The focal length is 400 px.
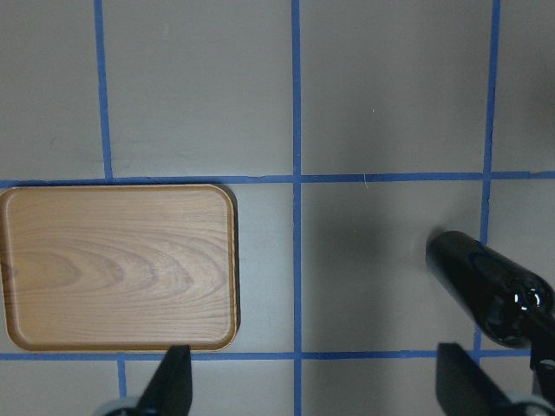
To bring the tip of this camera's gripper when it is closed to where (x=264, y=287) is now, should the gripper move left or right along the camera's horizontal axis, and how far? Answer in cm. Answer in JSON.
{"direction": "left", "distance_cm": 3.4}

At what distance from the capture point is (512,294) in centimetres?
34.4

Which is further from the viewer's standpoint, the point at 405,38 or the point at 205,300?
the point at 205,300

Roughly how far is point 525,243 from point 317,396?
34.7 cm

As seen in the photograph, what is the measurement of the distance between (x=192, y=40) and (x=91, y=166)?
0.207m

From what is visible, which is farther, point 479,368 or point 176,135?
point 176,135

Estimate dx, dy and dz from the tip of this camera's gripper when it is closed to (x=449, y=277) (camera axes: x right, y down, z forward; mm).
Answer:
(170, 18, 272)

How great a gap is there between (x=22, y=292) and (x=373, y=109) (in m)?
0.523

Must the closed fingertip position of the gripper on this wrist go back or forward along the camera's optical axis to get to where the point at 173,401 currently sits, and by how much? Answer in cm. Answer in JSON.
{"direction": "back", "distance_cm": 3.5}

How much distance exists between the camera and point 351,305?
0.540m

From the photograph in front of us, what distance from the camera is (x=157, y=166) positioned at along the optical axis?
51.8 cm

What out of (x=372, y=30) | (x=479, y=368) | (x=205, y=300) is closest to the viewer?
(x=479, y=368)

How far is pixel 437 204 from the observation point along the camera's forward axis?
52.1 cm

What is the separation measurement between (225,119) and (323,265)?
0.754 feet

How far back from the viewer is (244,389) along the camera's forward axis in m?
0.556

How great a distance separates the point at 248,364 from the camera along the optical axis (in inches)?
21.70

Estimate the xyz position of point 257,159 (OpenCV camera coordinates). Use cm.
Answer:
(-3.0, -6.1, 51.6)

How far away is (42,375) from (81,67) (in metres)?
0.422

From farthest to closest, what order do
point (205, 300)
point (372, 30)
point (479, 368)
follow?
point (205, 300)
point (372, 30)
point (479, 368)

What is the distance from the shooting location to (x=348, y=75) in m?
0.501

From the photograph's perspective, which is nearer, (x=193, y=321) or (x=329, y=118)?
(x=329, y=118)

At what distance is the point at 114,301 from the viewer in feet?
1.768

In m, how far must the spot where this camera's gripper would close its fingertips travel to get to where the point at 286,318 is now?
0.393

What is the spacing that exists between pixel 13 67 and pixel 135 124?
168 millimetres

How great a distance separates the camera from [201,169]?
518mm

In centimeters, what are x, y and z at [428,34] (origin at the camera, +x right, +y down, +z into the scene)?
(18.2, -21.4, 49.4)

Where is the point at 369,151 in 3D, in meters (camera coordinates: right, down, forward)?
(0.113, -0.072, 0.513)
